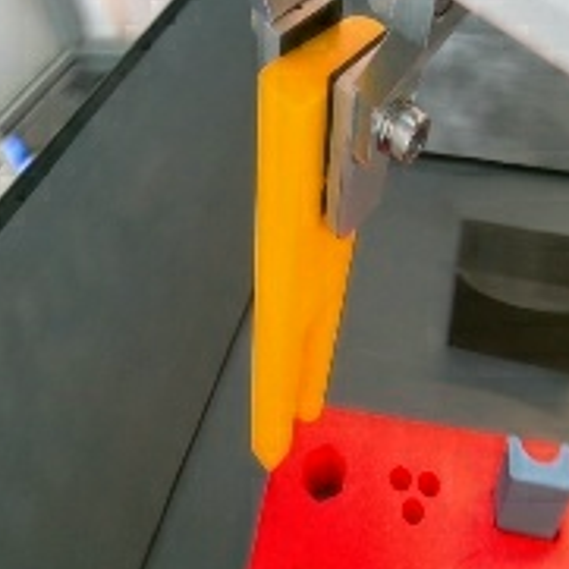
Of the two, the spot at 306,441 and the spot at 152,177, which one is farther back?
the spot at 152,177
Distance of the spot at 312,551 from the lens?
Approximately 34.1 centimeters.
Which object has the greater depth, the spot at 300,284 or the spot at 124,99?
The spot at 124,99 is the farther one.
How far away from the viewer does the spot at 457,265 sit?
52.2 centimeters, roughly.
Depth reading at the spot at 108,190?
The depth is 45.8 centimeters.
